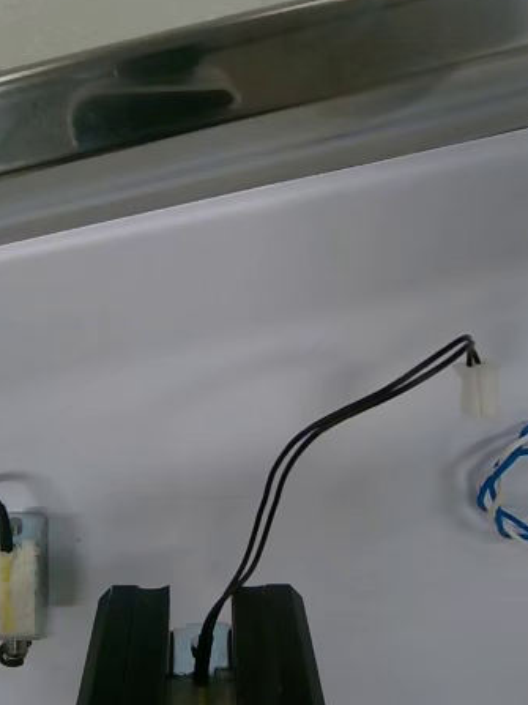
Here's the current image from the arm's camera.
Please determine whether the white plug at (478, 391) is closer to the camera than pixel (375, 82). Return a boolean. False
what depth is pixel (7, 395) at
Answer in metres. 0.109 metres
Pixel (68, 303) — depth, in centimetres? 10.6 centimetres
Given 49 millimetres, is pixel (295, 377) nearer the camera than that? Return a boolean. False
